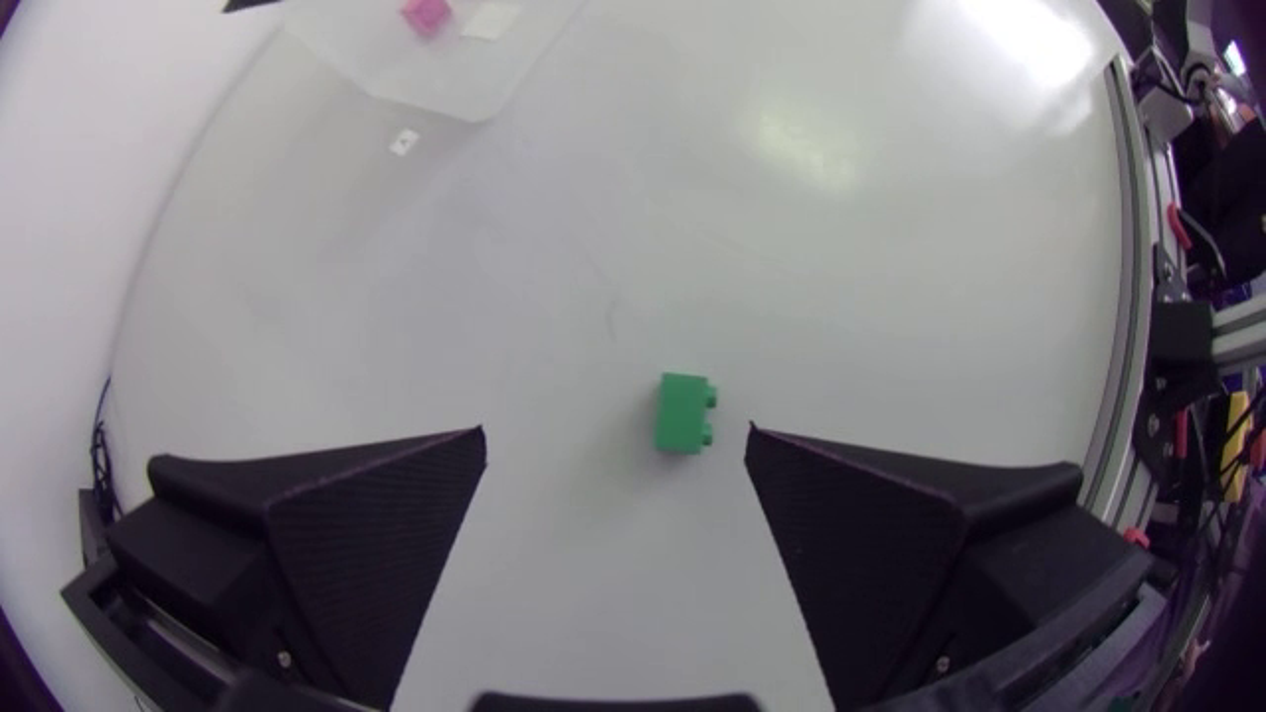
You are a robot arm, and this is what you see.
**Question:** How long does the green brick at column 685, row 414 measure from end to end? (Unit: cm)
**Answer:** Around 3.2 centimeters long.

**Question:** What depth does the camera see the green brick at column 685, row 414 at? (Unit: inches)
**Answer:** Close to 6.9 inches.

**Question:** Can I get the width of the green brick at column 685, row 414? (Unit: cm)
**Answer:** Close to 2.0 centimeters.

